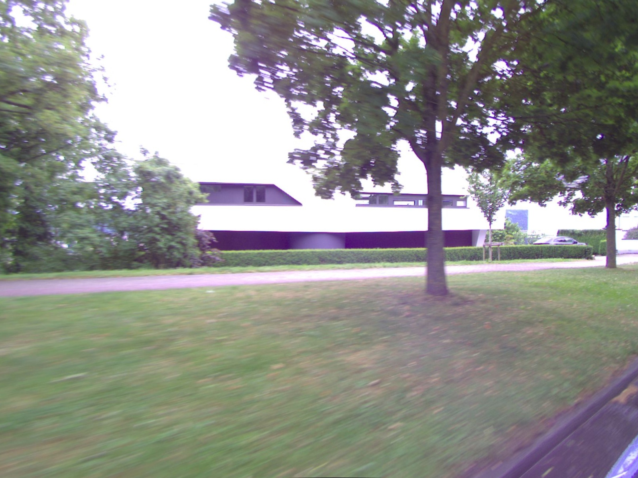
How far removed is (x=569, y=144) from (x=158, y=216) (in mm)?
13467

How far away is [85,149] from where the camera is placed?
16064 millimetres

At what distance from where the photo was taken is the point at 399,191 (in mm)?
9151

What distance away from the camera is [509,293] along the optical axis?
292 inches

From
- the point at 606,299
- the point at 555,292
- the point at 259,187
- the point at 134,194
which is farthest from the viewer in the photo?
the point at 259,187

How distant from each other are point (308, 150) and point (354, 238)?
30.6 m

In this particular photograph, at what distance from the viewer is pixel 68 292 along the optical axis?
26.3 feet

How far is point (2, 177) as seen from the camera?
16.8 metres

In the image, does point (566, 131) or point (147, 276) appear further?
point (147, 276)

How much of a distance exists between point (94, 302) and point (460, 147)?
6.89 meters

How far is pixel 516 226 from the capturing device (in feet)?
144

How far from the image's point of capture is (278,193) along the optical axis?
1133 inches

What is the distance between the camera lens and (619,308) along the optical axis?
6501mm

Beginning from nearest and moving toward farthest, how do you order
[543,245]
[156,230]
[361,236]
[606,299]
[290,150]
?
[290,150] < [606,299] < [156,230] < [543,245] < [361,236]

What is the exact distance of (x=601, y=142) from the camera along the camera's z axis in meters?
6.73

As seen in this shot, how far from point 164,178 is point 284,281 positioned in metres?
8.86

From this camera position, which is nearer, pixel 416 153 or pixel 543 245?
pixel 416 153

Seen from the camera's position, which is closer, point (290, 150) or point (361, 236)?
point (290, 150)

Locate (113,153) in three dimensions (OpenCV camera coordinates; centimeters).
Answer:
(-810, -327, 1601)

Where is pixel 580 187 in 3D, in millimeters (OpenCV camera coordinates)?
(9781, -1833, 14329)

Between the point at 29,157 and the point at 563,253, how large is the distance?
30407mm

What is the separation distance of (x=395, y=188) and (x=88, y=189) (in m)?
12.0

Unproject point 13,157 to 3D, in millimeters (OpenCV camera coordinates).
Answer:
(-14781, -3831, 19850)
